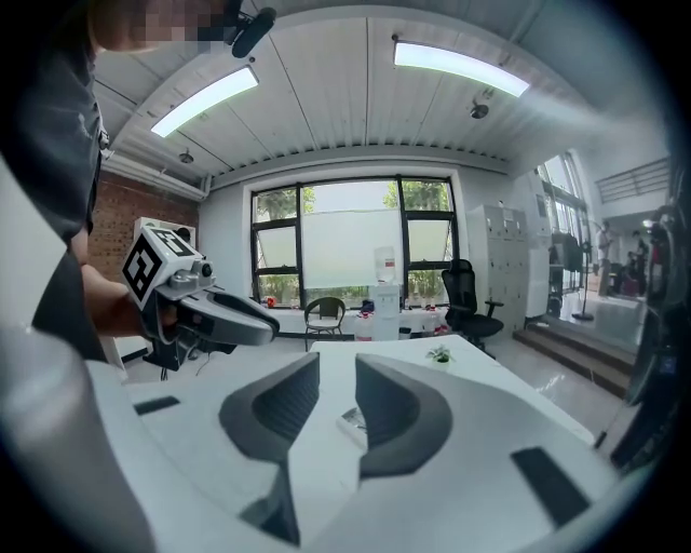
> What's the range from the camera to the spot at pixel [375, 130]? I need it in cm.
169.4 cm
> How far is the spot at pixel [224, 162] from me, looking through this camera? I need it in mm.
1984 mm
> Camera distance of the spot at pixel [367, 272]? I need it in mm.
2559 mm
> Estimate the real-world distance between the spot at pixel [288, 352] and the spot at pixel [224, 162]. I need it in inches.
121.0 in
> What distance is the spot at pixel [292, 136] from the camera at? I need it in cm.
174.4 cm
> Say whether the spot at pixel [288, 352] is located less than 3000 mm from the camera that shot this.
Yes
